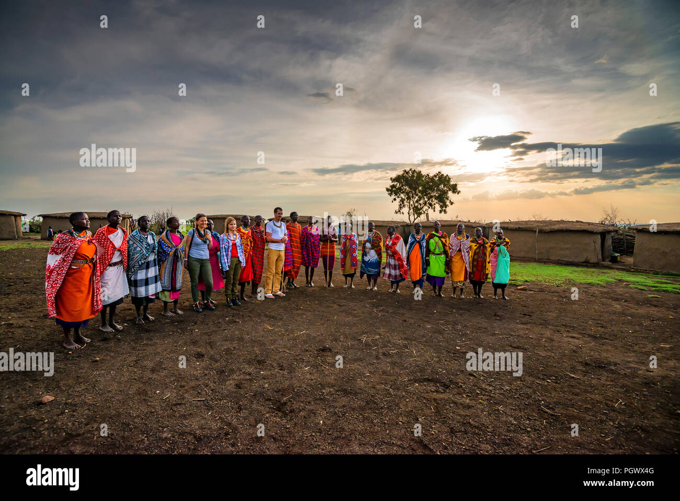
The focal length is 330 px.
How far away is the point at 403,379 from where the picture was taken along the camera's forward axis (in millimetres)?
4137

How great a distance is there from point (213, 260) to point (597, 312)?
342 inches

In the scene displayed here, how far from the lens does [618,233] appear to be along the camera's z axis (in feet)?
66.3

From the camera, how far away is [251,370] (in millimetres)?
4246

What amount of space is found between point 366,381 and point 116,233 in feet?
14.3

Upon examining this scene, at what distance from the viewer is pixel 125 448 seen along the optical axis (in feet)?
8.77

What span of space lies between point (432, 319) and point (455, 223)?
16.8m

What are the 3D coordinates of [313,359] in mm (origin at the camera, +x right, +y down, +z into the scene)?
(-382, 1544, 4695)

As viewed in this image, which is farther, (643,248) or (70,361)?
(643,248)

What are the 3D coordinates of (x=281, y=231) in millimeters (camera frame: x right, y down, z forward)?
(-1428, -461, 8102)

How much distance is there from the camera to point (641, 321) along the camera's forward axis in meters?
6.96

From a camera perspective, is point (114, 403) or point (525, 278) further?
point (525, 278)

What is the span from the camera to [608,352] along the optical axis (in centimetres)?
520

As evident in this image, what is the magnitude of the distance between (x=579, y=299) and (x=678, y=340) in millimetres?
3247

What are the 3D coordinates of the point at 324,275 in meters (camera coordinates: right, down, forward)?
(-0.60, 0.95, 12.84)

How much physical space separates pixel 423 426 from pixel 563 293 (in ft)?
28.5

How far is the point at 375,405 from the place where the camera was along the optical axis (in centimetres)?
347

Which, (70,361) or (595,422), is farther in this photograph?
(70,361)

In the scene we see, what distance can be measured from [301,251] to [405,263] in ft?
9.85

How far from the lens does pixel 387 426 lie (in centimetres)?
311

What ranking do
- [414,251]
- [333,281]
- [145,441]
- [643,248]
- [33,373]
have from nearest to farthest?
[145,441], [33,373], [414,251], [333,281], [643,248]

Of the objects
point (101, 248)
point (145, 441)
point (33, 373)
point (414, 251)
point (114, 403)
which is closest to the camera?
point (145, 441)

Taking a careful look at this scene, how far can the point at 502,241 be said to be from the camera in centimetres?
856
